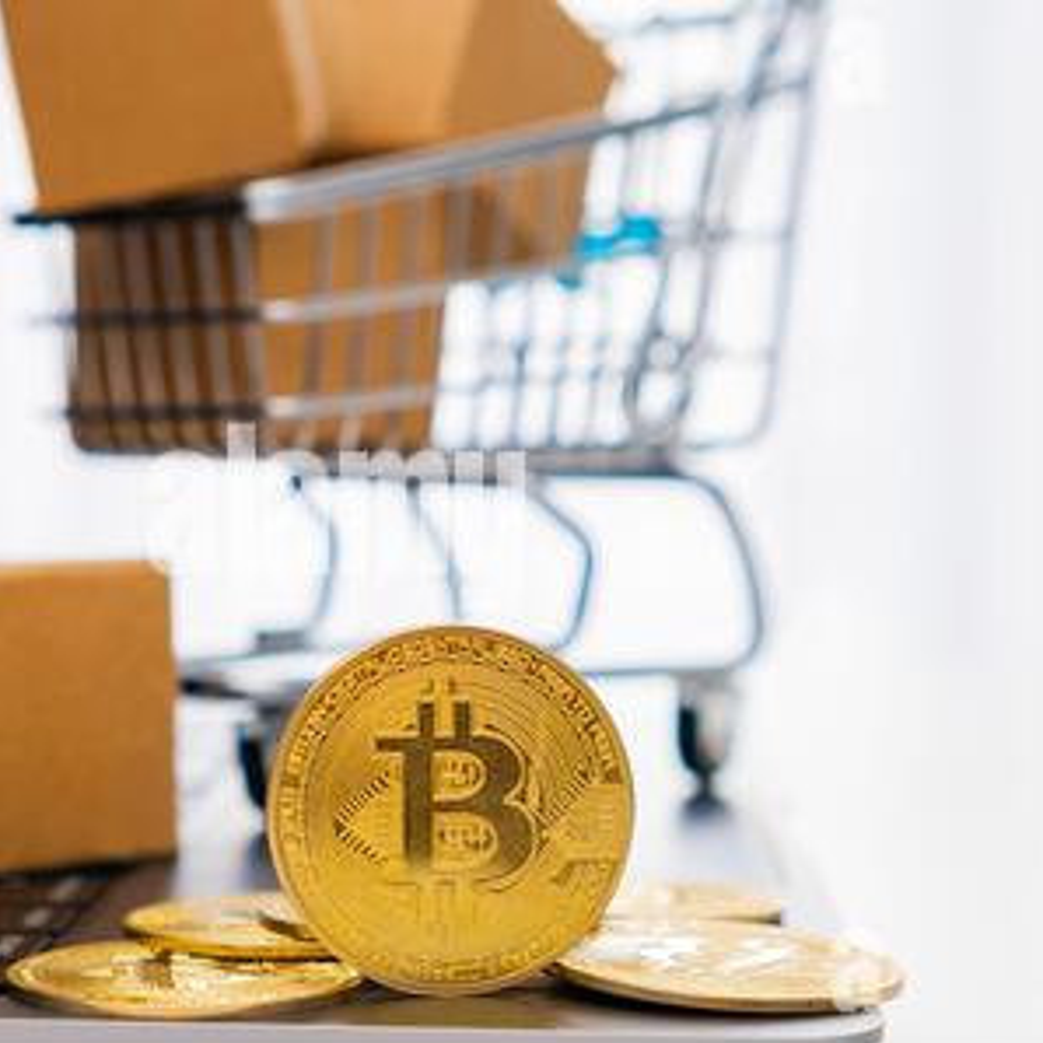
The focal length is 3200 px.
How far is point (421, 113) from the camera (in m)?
0.458
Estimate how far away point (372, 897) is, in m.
0.336
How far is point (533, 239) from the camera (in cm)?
48.5
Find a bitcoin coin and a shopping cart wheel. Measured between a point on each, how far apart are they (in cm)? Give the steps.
Bitcoin coin: at (449, 810), depth ≈ 33.9 cm
Shopping cart wheel: at (705, 729), depth ≈ 47.7 cm
Difference across the image ≈ 4.3 cm
Depth difference = 47.7 − 33.9 = 13.8 cm
Distance = √(difference across the image² + depth difference²) = √(4.3² + 13.8²) = 14.5 cm
